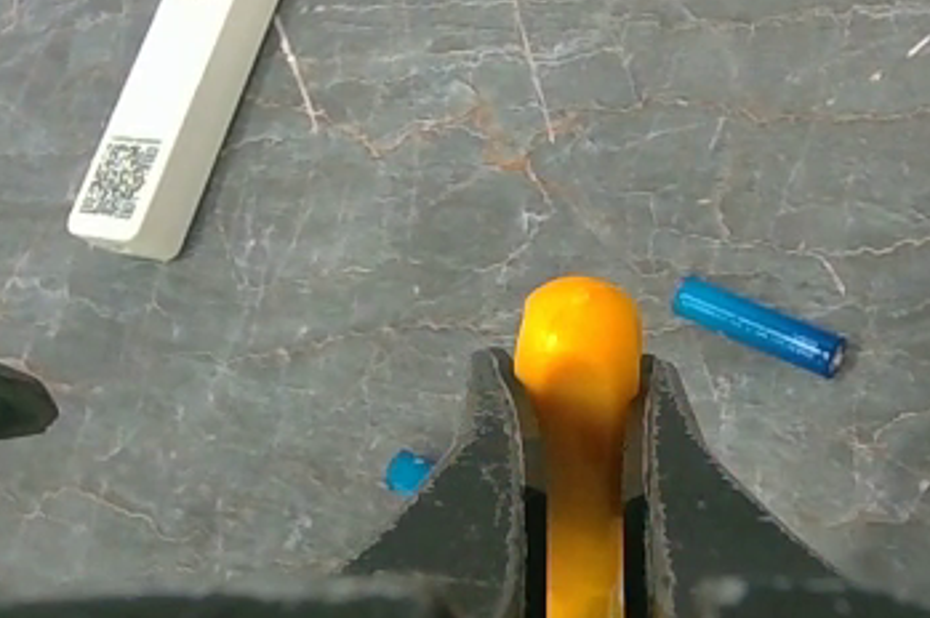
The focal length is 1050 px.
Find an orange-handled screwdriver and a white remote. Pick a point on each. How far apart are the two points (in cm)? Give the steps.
Orange-handled screwdriver: at (576, 342), depth ≈ 12.3 cm
White remote: at (169, 123), depth ≈ 33.7 cm
Gap across the image ≈ 14.8 cm
Depth gap = 33.7 − 12.3 = 21.4 cm
Straight-line distance = √(gap across the image² + depth gap²) = √(14.8² + 21.4²) = 26.0 cm
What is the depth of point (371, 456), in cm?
28.3
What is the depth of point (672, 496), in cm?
10.2
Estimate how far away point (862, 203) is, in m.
0.25
